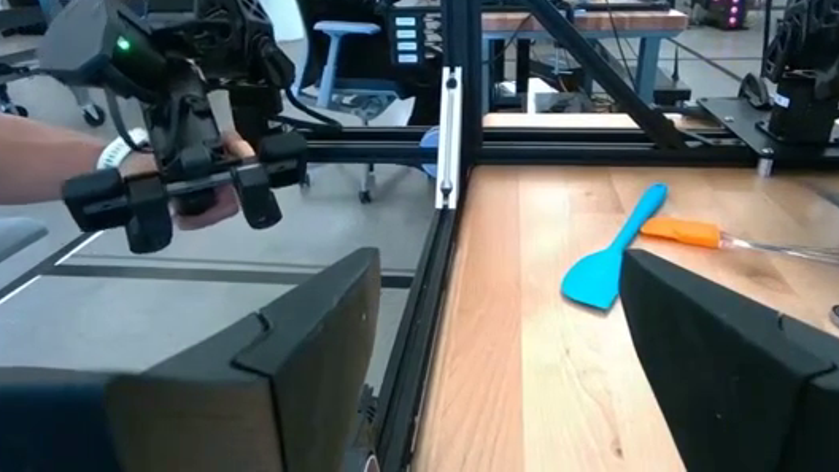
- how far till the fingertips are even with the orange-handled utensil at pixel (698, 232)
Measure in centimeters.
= 27.6
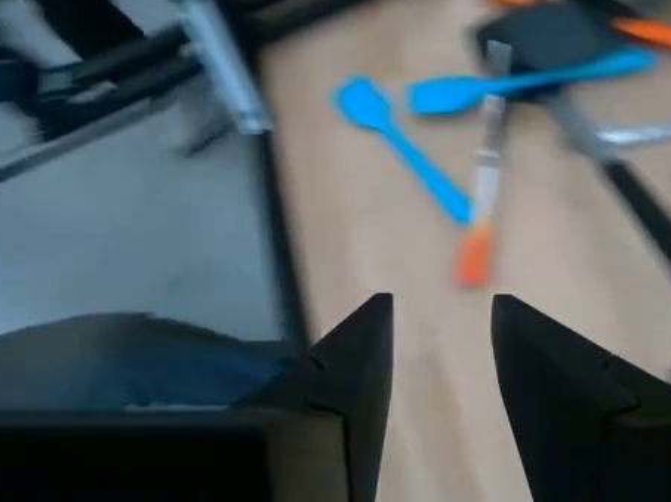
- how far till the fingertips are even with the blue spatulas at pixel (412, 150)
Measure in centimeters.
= 33.3
